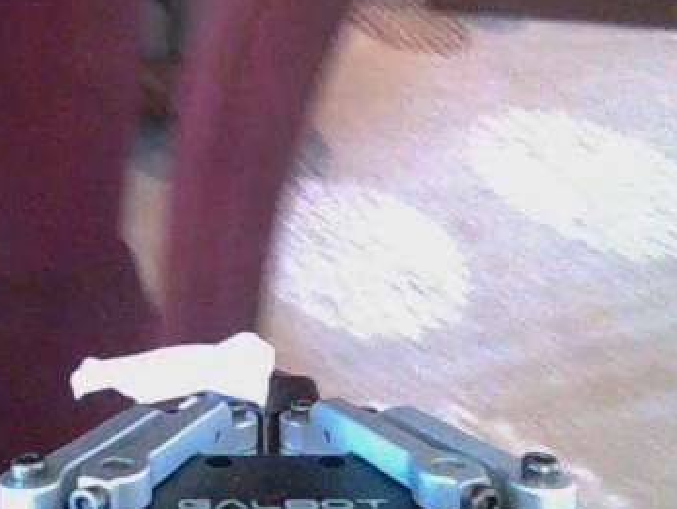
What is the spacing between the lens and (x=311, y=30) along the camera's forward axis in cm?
36.7

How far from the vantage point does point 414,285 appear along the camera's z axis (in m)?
1.08

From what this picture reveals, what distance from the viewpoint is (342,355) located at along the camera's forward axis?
95.5 centimetres

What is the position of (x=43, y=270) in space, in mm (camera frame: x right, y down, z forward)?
(-336, 19, 840)

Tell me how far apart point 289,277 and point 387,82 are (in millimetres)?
654

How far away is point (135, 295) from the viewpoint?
854 millimetres

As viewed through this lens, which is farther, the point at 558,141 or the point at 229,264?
the point at 558,141

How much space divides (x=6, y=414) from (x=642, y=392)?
2.531 ft

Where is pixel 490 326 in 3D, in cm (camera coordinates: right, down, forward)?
(19.8, 9.4, 106.0)

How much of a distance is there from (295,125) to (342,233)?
28.52 inches

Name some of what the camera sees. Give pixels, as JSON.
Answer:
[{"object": "small white scrap", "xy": [166, 365]}]

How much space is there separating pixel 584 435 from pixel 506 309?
0.20 metres

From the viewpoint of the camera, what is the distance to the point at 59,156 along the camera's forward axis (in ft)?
2.49

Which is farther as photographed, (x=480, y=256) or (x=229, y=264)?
(x=480, y=256)

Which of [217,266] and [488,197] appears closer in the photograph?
[217,266]

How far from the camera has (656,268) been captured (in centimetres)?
125.7

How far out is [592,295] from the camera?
1.17 m

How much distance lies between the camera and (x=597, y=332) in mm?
1107
